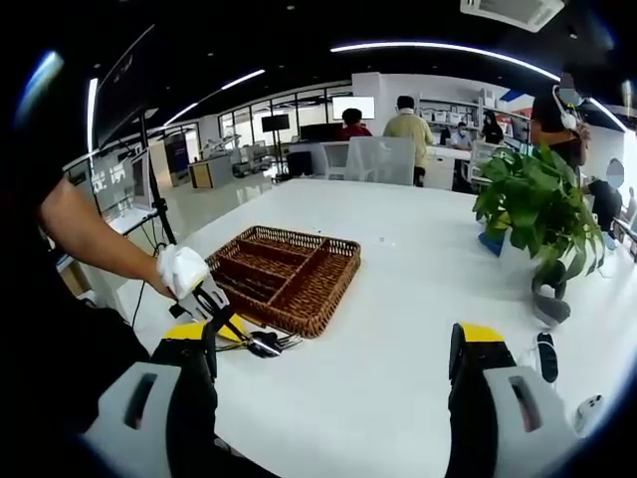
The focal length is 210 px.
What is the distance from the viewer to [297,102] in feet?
17.594

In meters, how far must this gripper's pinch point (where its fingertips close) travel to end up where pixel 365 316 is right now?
0.283

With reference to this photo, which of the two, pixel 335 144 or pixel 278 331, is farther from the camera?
pixel 335 144

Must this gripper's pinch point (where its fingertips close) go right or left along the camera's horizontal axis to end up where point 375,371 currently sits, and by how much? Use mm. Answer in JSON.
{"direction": "right", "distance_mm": 61}

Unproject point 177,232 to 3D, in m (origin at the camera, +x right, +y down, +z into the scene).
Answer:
(-2.547, 0.005, 2.839)

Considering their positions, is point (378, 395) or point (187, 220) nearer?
point (378, 395)

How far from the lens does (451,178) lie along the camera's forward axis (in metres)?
2.503

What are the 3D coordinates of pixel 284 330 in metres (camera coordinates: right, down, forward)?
(-0.085, 0.182, 0.354)

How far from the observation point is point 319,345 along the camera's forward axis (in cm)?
33.2

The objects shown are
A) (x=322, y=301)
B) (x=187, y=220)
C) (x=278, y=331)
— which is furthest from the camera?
(x=187, y=220)

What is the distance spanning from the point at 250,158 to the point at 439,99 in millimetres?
5356

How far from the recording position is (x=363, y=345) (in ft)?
1.068

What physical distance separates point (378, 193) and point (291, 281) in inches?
28.35

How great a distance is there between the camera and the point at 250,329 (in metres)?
0.357

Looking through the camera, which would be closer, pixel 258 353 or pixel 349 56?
pixel 258 353

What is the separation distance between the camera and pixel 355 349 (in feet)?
1.048

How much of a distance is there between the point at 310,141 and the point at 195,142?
419.8cm

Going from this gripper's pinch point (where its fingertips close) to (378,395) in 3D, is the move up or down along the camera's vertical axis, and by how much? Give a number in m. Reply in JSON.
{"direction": "down", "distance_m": 0.189}

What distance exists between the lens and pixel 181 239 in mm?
2632

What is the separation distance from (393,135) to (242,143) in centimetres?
548.1

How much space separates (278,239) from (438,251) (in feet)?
1.547

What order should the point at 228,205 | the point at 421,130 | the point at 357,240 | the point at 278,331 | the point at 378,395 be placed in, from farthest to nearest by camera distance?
the point at 228,205, the point at 421,130, the point at 357,240, the point at 278,331, the point at 378,395

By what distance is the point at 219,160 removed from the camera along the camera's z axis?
15.336ft

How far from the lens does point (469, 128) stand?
3677mm

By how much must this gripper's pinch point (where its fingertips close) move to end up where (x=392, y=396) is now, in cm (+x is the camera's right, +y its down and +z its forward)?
(8.2, 19.0, 10.4)

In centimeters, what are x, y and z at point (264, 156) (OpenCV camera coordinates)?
(-197.7, -226.4, 581.3)
